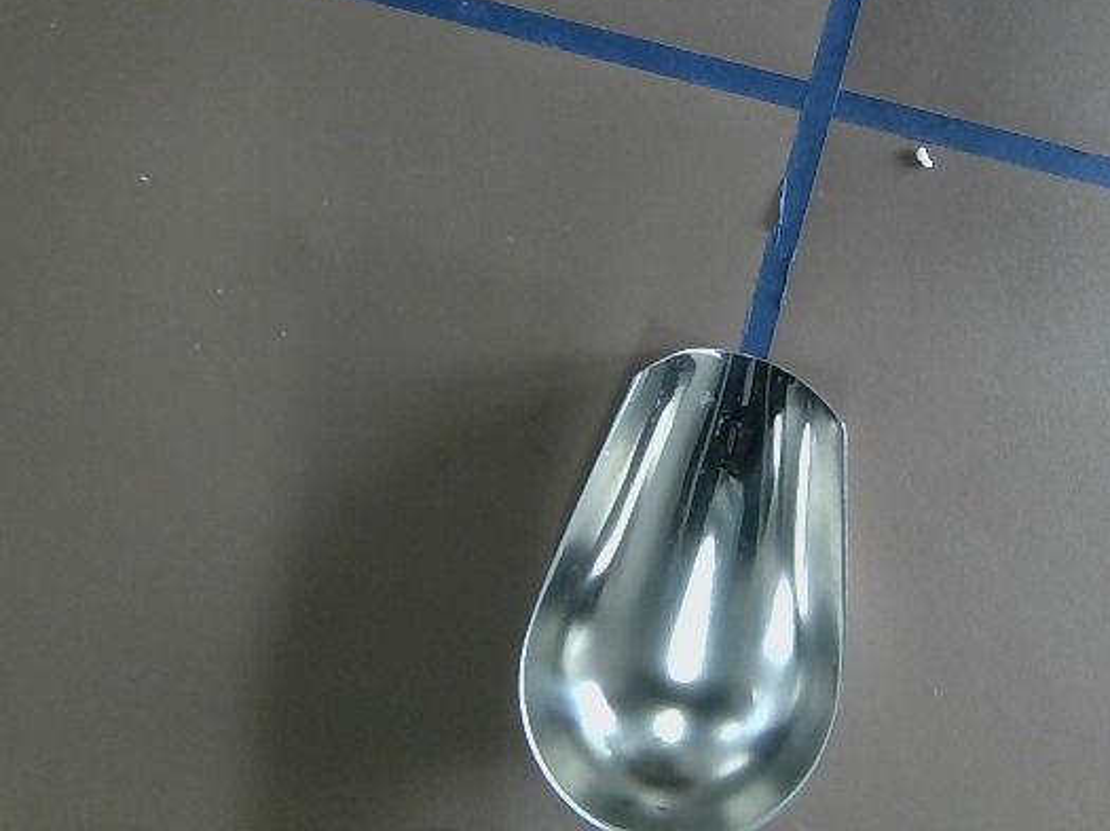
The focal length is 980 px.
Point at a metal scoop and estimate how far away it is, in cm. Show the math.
Location: (679, 684)
Endpoints: (545, 589), (843, 593)
Apparent size = sqrt((843 - 545)^2 + (593 - 589)^2) = 298 px
Actual size: about 9.7 cm
Depth = focal length * actual size / apparent size = 980 * 9.7 / 298 = 31.9 cm
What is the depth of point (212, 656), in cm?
33.6
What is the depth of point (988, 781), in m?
0.340
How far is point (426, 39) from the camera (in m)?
0.329
